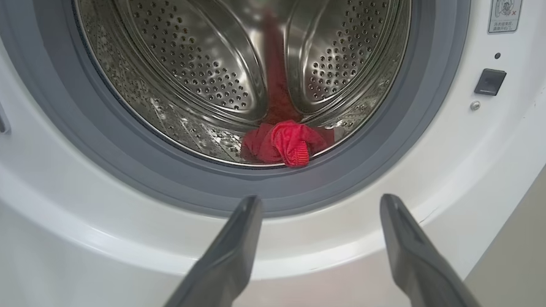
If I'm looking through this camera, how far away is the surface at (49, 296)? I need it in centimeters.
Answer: 36.7 cm
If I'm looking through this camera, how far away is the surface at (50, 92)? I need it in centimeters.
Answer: 25.3 cm
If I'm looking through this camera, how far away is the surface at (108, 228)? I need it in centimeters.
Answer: 33.4 cm
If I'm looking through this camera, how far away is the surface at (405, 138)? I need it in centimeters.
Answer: 27.4 cm
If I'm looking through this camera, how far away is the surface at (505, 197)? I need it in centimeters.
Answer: 26.2 cm
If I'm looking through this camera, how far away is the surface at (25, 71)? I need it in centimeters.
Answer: 24.3 cm
